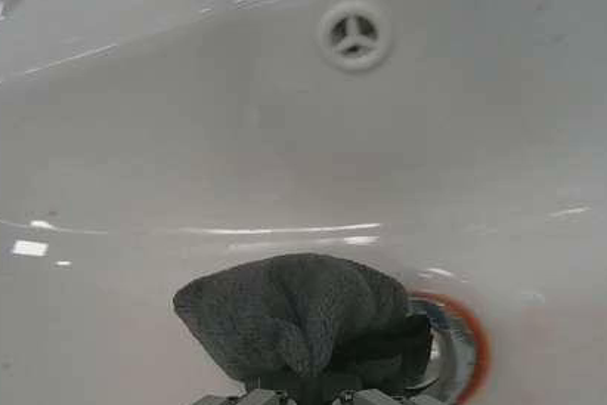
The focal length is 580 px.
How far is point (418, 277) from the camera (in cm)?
26.1
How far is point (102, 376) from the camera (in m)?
0.28
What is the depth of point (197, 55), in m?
0.24
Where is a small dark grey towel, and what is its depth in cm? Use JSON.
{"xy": [273, 314], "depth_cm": 21.2}
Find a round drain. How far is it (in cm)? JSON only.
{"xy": [352, 28], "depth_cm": 21.7}
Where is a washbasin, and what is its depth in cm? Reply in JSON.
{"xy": [529, 144], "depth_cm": 22.8}
